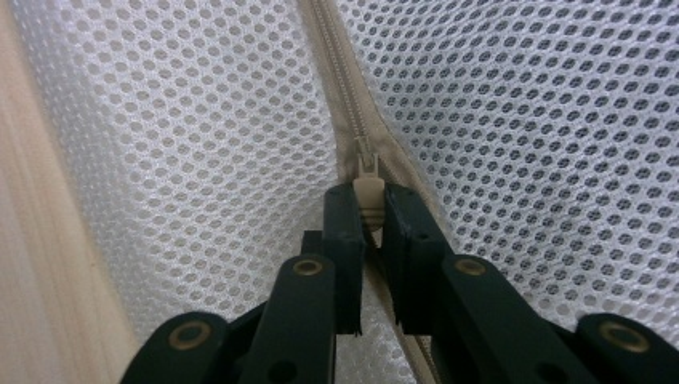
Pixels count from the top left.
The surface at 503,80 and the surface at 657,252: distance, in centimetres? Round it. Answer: Around 6 cm
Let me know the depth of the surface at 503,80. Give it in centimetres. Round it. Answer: Around 9 cm
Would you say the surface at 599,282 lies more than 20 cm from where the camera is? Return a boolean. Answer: False
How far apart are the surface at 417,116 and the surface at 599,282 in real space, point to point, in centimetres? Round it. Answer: Around 6 cm
